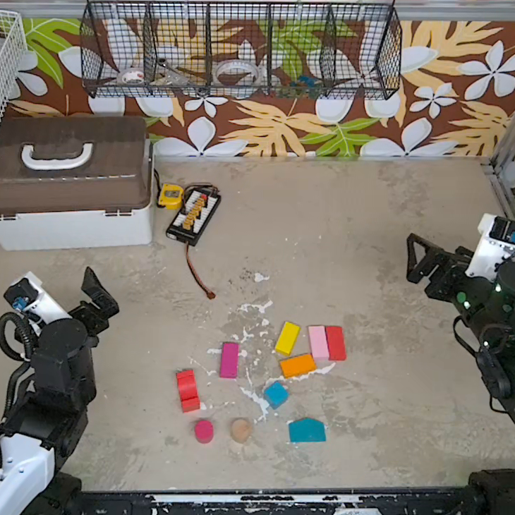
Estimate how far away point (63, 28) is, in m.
1.001
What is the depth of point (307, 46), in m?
0.996
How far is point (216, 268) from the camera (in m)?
1.041
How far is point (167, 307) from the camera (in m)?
0.989
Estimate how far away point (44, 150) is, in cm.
94.8
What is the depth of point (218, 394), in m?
0.886
